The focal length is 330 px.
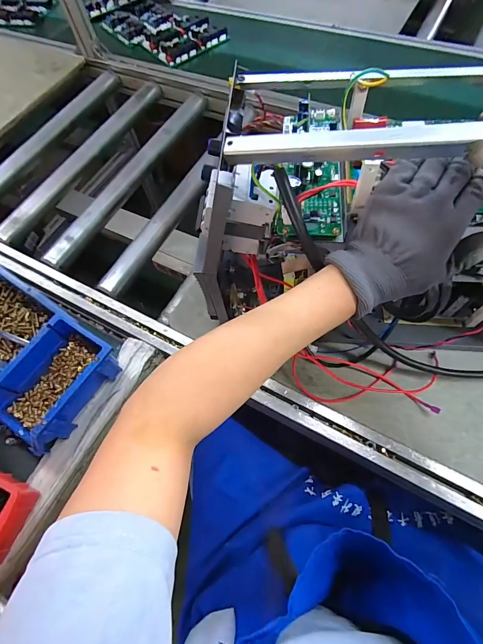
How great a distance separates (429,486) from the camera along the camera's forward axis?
0.421m

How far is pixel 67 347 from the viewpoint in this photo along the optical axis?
0.486m

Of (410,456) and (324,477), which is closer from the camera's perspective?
(410,456)

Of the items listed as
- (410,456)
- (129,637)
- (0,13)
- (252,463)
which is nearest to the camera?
(129,637)

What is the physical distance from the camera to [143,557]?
0.596ft

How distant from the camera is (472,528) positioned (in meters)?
0.465

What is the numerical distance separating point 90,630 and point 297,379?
0.378m

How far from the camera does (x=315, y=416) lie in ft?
1.561

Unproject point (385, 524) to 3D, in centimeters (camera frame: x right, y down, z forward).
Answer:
(22.5, 31.6, 51.2)

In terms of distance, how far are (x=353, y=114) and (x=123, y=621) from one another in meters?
0.445

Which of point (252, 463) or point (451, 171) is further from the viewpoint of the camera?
point (252, 463)

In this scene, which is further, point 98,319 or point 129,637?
point 98,319

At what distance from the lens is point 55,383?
1.555 ft

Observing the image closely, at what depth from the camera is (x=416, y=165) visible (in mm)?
278

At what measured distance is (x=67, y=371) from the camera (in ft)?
1.580

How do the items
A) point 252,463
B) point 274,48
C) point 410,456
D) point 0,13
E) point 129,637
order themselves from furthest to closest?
1. point 0,13
2. point 274,48
3. point 252,463
4. point 410,456
5. point 129,637

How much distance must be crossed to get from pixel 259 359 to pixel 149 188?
128.7cm

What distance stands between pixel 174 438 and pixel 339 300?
175 mm

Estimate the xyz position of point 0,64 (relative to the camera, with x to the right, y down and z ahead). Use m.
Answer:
(-0.695, -0.741, 0.946)

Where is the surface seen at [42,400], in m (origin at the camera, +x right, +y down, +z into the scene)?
(-0.282, 0.110, 0.465)

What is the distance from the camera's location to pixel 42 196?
753 mm

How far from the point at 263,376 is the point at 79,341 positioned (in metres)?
0.330

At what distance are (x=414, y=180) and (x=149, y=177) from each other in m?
1.266
